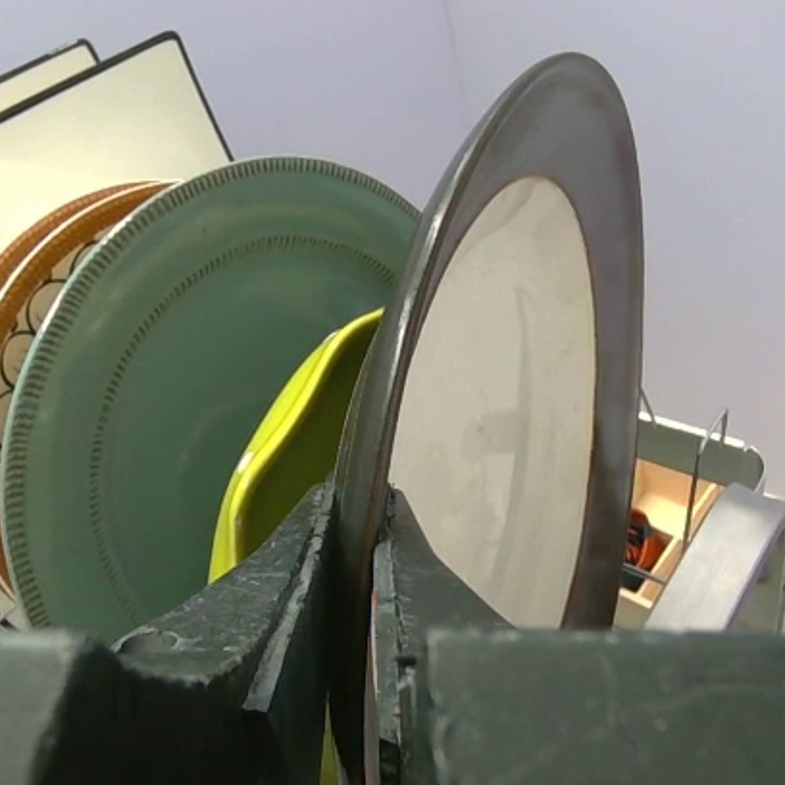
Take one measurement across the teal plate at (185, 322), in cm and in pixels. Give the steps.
Real size ≈ 17.1 cm
Edges: (23, 606), (314, 160)
Size in pixels = √((314 - 23)² + (606 - 160)²) = 533 px
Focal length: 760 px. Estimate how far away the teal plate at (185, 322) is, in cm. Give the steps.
Depth = focal length · real size / size in pixels = 760 · 17.1 / 533 = 24.4 cm
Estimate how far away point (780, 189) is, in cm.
55.5
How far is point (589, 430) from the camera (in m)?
0.26
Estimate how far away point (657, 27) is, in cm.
55.8
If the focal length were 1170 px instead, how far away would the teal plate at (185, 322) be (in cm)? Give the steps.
Depth = focal length · real size / size in pixels = 1170 · 17.1 / 533 = 37.5 cm
